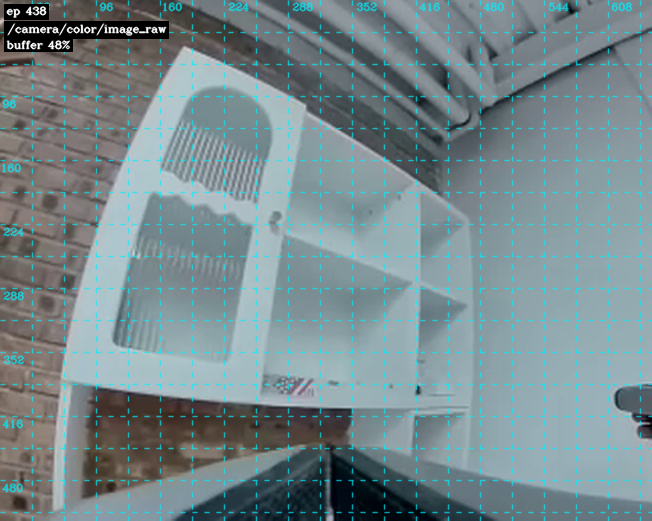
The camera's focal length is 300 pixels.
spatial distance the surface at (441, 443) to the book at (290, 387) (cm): 59.3
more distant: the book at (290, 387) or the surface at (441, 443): surface at (441, 443)
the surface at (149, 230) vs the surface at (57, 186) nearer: surface at (149, 230)
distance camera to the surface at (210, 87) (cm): 55.7
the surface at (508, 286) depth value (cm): 116.2
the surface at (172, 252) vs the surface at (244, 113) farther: surface at (244, 113)
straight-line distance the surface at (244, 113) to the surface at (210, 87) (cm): 8.7
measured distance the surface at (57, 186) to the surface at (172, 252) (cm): 49.3
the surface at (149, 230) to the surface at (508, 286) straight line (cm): 127.7
